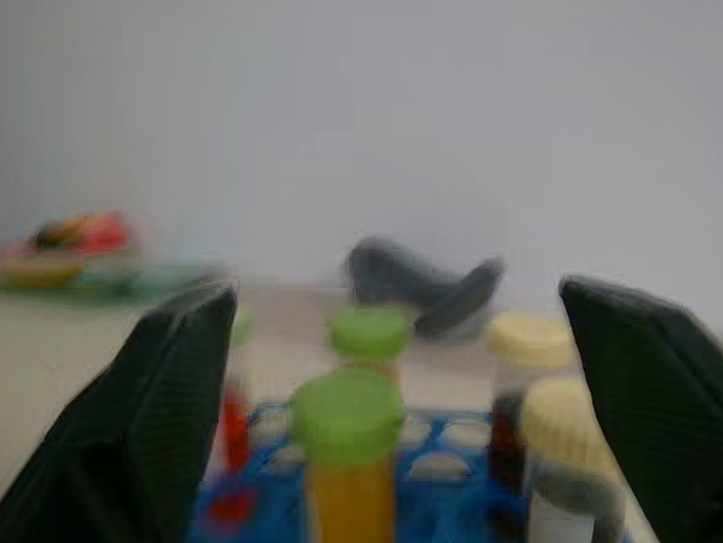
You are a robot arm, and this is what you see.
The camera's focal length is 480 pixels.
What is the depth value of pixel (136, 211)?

79.8 cm.

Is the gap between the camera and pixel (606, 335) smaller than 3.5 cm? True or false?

False.

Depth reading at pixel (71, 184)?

82.0 cm.

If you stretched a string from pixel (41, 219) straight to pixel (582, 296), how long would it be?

100.2 cm.

